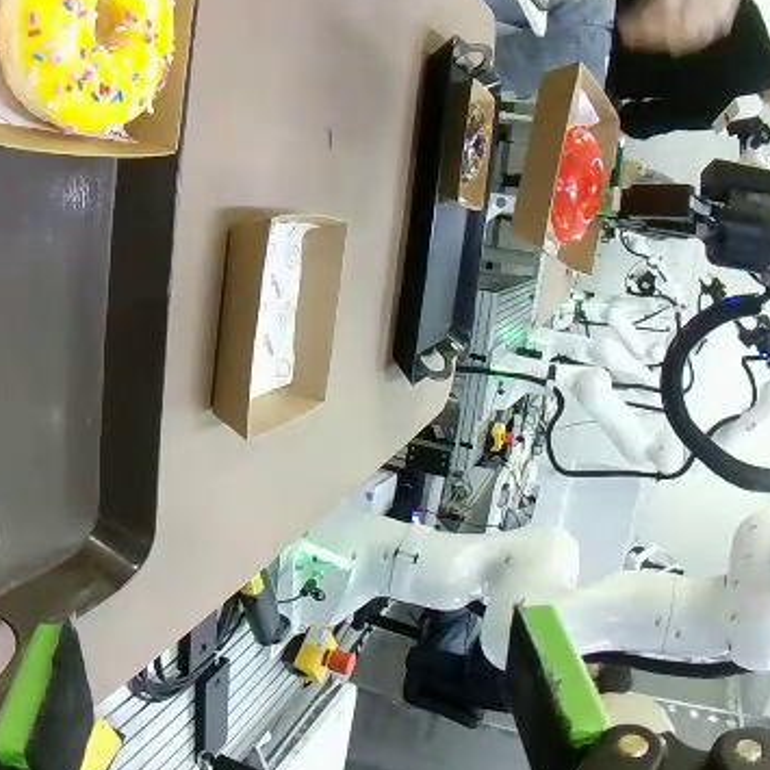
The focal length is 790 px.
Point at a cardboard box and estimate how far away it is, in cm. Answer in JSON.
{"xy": [573, 96], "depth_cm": 49.9}
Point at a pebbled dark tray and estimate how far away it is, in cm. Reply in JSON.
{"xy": [447, 83], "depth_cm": 80.0}
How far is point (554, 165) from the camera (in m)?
0.512
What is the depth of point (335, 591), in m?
1.103
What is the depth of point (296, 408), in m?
0.593
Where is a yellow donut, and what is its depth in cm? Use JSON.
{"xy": [85, 7], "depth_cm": 26.6}
